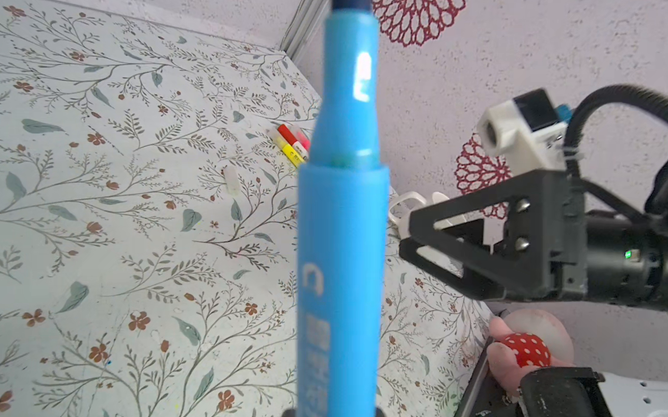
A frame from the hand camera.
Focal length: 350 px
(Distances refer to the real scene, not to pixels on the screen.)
Point (230, 359) and point (162, 46) are 0.468 m apart.
distance from point (467, 162) to point (87, 72) is roughly 0.621 m
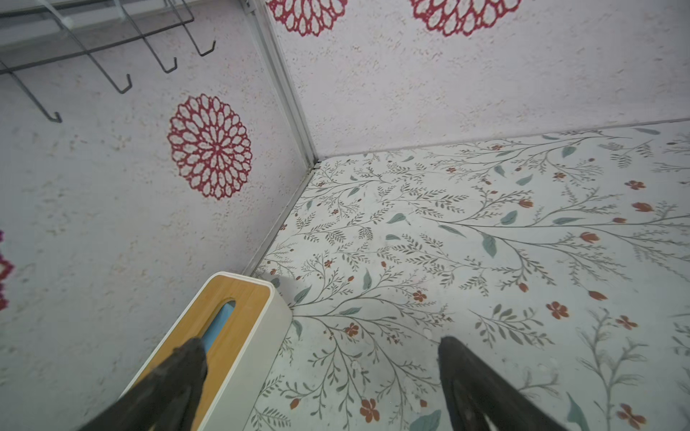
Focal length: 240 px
Point (417, 84) and point (375, 303) are 0.413 m apart.
distance from point (86, 86) to point (357, 126) is roughly 0.475 m
